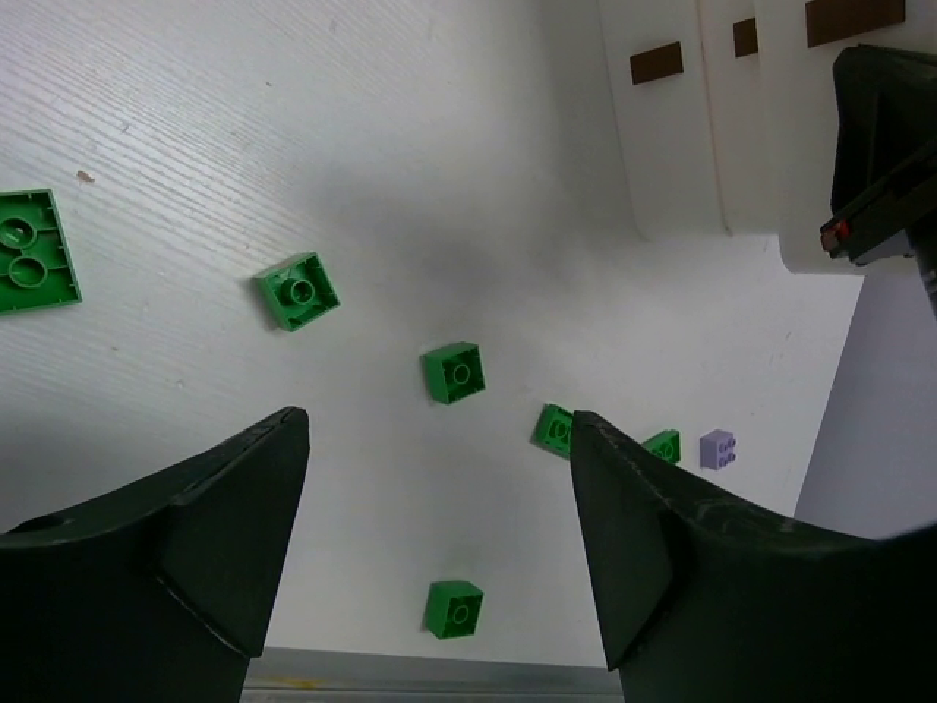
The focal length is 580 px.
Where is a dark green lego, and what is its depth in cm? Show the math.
Pixel: (37, 274)
Endpoints: (33, 190), (41, 306)
Span in pixels = sqrt((41 - 33)^2 + (306 - 190)^2) = 116 px
Physical span ≈ 4.7 cm
Distance from the camera = focal length * physical span / span in pixels = 580 * 4.7 / 116 = 23.5 cm
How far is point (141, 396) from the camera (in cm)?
28.3
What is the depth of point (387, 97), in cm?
33.9
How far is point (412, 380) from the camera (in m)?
0.38
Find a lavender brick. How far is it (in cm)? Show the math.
Pixel: (718, 445)
Endpoints: (718, 429), (718, 469)
Span in pixels = 469 - 429 = 40 px
Physical span ≈ 4.1 cm
Distance from the camera = focal length * physical span / span in pixels = 580 * 4.1 / 40 = 59.5 cm
